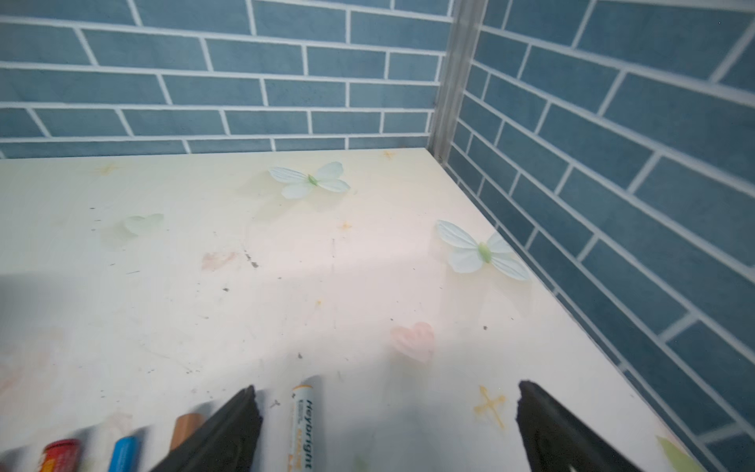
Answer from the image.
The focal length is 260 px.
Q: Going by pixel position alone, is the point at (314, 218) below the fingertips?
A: no
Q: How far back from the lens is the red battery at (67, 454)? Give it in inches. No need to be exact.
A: 5
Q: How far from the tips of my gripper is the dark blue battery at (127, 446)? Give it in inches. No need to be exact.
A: 6
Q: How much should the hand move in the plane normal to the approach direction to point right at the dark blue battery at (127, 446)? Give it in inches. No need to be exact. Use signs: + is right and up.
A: -5, -3
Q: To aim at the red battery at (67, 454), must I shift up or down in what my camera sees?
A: down
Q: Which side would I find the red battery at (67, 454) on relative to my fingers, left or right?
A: left
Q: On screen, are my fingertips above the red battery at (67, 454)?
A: yes
